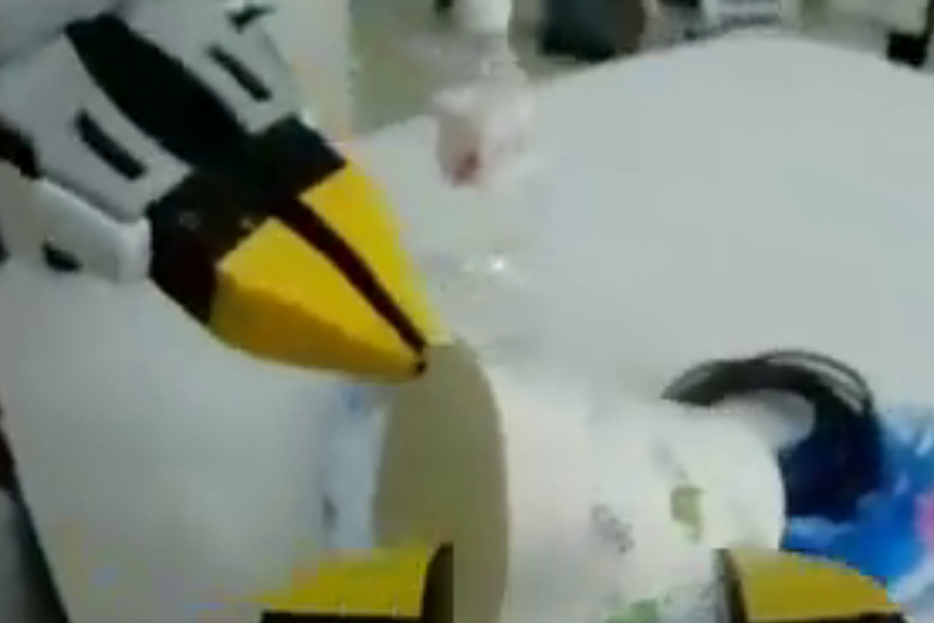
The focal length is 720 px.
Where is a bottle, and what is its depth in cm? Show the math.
Pixel: (482, 113)
Edges: (441, 165), (532, 165)
Span in the image = 532 - 441 = 91 px
Real span ≈ 5.6 cm
Distance from the camera = focal length * real span / span in the image = 720 * 5.6 / 91 = 44.3 cm
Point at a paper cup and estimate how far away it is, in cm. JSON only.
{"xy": [580, 502], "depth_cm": 12.4}
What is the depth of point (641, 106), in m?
0.795
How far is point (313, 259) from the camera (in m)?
0.148
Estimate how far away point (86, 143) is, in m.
0.133
